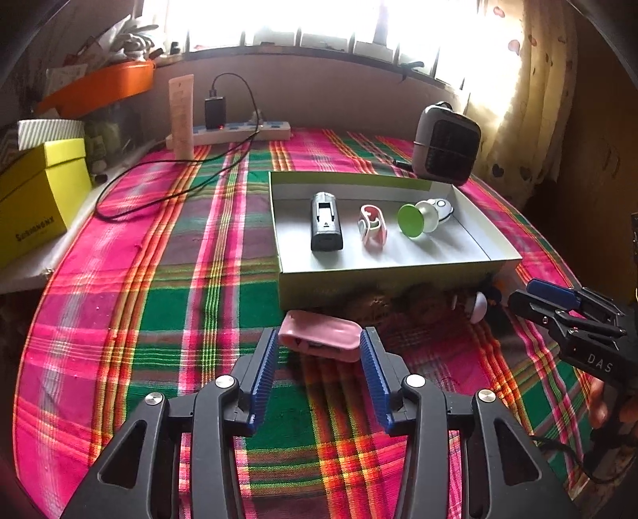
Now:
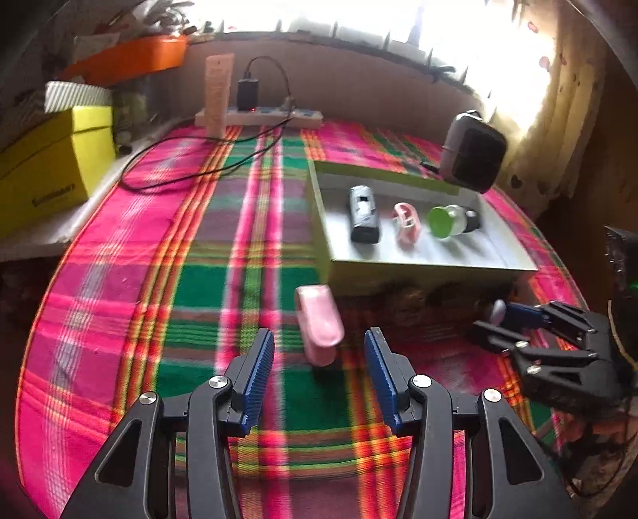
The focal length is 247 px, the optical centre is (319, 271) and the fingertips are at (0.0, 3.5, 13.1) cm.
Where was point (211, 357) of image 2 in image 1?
[175, 378]
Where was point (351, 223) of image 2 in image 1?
[312, 231]
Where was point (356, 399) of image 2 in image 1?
[319, 415]
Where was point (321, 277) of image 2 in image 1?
[279, 291]
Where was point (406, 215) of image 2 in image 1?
[372, 217]
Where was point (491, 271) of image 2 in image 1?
[470, 265]
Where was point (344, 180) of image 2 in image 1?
[307, 188]
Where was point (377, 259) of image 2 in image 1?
[341, 266]
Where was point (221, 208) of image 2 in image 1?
[185, 230]
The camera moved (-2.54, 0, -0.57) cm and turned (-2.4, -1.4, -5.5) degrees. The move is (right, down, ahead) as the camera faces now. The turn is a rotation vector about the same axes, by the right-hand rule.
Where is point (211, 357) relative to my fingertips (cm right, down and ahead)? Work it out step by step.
Match in image 1: (175, 378)
Lens distortion: too large to triangulate
Estimated depth: about 12.8 cm
Right of the camera: about -6.3 cm
Down from the camera: about 5.0 cm
From the fingertips = (right, down, depth) - fingertips = (-6.3, 5.0, 12.8) - (0.0, 3.5, 13.1) = (-6.3, 1.5, -0.3) cm
Between the fingers? no
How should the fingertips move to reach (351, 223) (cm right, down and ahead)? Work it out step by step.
Match in image 1: (312, 231)
Lens distortion: small
With the camera's turn undone = (312, 231) rotated by (2.4, 1.4, 5.5) degrees = (322, 220)
Shift in x = 322 - 351 = -29 px
Pixels from centre = 322 - 319 = 3 px
Depth = (focal length * move right - pixels from centre * move ahead) / shift = (247 * (-2.54) - 3 * (-0.57)) / (-29) = (-627.38 - (-1.71)) / (-29) = -625.67 / (-29) = 21.6 cm
Right of the camera = (x - centre x) * depth / focal length = (351 - 319) * 21.6 / 247 = 2.8 cm
Down from the camera = (y - centre y) * depth / focal length = (223 - 271) * 21.6 / 247 = -4.2 cm
From the fingertips = (right, down, depth) - fingertips = (2.8, -4.2, 21.6) - (0.0, 3.5, 13.1) = (2.8, -7.7, 8.5) cm
Between the fingers? no
